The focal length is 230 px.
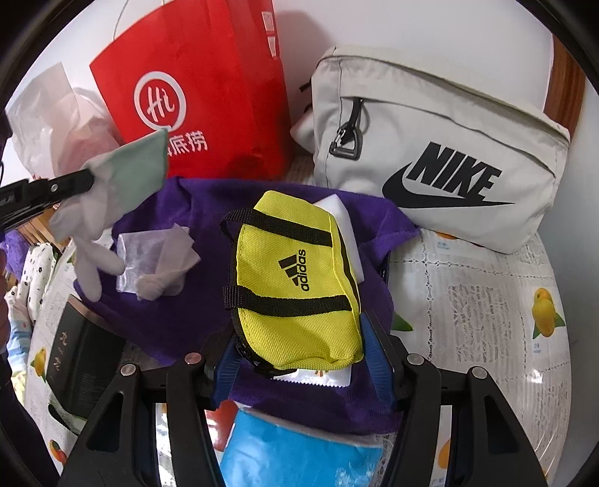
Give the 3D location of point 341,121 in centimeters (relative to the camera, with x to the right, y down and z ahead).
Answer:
(3.8, -13.5, 20.4)

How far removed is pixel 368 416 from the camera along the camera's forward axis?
117 mm

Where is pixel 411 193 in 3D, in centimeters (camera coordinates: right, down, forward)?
(10.3, -5.9, 20.0)

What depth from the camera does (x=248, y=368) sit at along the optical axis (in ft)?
0.558

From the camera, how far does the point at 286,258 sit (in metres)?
0.122

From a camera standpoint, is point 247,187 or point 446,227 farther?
point 247,187

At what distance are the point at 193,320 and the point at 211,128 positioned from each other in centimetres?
20.3

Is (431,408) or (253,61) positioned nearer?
(431,408)

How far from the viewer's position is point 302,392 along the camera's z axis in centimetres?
14.7

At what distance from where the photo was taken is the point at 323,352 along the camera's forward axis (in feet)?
0.302

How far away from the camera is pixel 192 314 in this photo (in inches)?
7.91

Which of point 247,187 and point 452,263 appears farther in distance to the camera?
point 247,187

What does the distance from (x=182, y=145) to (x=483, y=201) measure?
1.132 ft

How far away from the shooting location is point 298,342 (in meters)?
0.091

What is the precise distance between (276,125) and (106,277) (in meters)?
0.291

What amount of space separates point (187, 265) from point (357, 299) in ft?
0.567

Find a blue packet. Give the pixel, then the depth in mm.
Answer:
(299, 449), 90 mm

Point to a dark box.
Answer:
(79, 356)

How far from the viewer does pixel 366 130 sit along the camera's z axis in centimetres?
19.1

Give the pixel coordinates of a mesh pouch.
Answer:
(150, 258)
